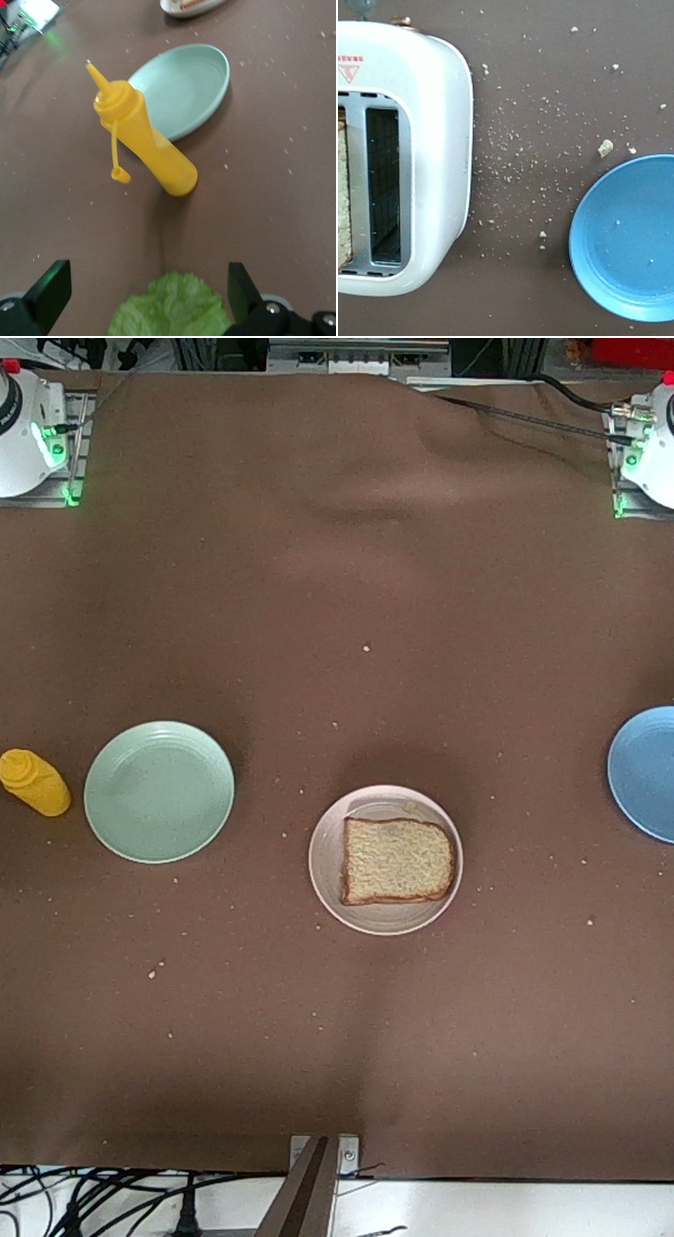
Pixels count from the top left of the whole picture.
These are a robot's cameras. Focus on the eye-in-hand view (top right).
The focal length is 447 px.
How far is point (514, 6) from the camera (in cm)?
45.6
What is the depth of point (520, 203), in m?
0.514
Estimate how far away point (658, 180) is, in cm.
49.0
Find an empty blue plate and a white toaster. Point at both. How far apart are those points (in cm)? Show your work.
Empty blue plate: pixel (661, 236), depth ≈ 51.1 cm
White toaster: pixel (430, 115), depth ≈ 33.5 cm
Gap in the image plane ≈ 25.2 cm
Depth gap = 51.1 - 33.5 = 17.6 cm
Total distance = √(gap in the image plane² + depth gap²) = √(25.2² + 17.6²) = 30.7 cm
